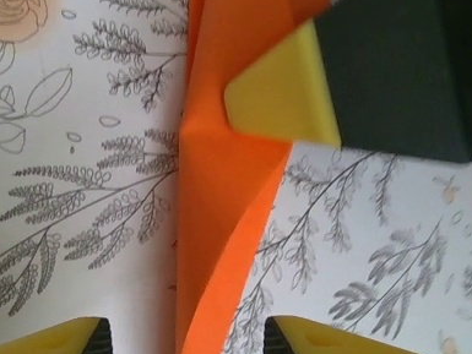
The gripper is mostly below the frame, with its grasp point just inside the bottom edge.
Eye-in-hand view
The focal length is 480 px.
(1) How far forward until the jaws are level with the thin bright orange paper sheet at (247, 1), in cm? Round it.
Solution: ~10 cm
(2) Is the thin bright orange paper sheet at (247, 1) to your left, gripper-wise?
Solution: Nope
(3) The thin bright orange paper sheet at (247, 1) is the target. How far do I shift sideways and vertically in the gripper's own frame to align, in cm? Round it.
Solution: 2 cm to the right / 5 cm up
